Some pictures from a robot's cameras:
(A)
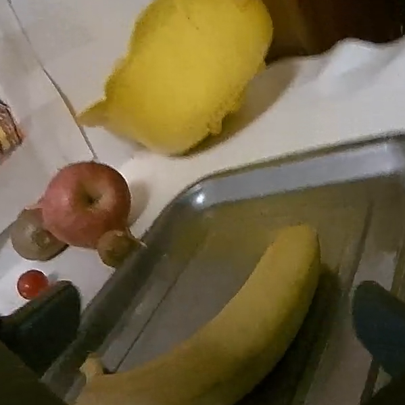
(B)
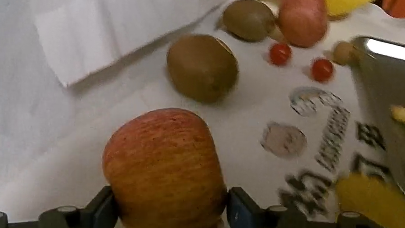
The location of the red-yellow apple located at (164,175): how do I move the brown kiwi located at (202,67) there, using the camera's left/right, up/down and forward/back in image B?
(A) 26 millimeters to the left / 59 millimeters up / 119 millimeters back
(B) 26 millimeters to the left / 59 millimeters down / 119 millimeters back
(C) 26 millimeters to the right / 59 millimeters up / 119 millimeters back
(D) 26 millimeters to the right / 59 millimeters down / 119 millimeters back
(B)
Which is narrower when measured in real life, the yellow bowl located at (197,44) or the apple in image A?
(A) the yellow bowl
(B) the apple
(B)
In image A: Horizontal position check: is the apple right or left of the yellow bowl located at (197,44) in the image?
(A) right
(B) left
(B)
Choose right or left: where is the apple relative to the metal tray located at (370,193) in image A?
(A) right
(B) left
(B)
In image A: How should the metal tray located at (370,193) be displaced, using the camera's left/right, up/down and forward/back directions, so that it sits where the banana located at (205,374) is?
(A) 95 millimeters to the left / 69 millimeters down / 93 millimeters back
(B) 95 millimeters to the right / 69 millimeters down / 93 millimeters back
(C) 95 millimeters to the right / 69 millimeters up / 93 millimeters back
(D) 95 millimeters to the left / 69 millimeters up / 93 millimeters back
(A)
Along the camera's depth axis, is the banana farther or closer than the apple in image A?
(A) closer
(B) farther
(A)
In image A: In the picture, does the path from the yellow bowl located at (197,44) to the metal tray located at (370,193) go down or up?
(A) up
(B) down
(B)
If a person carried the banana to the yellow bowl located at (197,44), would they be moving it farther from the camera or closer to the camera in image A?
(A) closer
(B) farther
(B)
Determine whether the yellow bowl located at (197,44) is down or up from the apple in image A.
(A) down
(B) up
(B)
